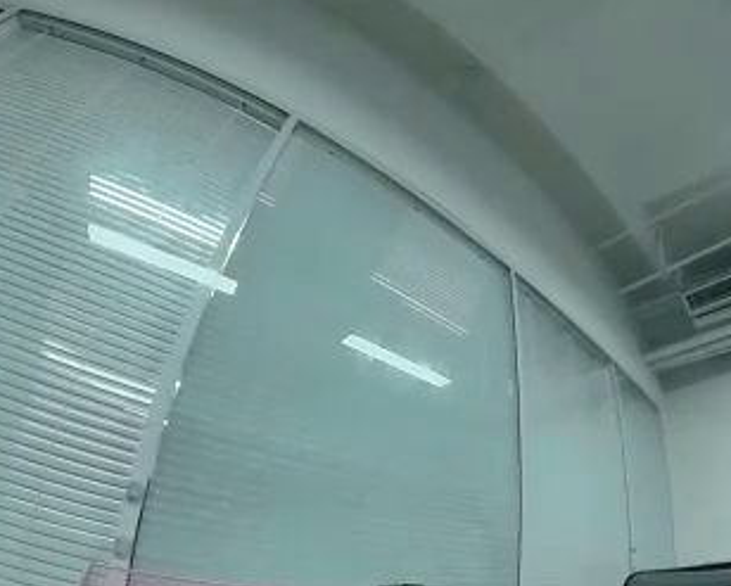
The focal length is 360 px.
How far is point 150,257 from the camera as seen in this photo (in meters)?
0.75

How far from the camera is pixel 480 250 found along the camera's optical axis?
1483 millimetres

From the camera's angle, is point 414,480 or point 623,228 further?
point 623,228

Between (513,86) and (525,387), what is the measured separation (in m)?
1.64

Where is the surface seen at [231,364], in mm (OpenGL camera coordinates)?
(-282, -138, -723)

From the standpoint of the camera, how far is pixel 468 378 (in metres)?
1.10

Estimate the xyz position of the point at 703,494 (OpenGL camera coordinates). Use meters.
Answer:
(2.376, -1.227, -1.608)

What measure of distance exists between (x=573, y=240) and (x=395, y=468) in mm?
2060

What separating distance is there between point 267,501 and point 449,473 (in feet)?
1.70

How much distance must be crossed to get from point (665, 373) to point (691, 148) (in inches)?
67.20

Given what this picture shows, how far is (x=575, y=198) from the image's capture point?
217.1cm

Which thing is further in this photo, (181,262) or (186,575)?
(181,262)

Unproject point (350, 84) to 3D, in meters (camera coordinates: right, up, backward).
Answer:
(-0.072, 0.890, -1.521)

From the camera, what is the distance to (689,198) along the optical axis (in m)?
1.86

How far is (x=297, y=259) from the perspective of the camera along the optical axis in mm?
952

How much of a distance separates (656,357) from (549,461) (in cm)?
186.5

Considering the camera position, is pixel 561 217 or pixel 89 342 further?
pixel 561 217

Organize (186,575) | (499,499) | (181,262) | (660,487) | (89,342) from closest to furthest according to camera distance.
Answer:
1. (186,575)
2. (89,342)
3. (181,262)
4. (499,499)
5. (660,487)

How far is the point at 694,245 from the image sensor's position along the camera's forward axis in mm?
2014

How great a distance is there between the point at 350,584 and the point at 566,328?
1567 millimetres

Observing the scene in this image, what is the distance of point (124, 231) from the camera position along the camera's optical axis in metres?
0.74

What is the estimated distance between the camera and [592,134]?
188.9 cm

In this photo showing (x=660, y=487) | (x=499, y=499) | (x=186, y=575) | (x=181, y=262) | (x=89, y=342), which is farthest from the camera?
(x=660, y=487)
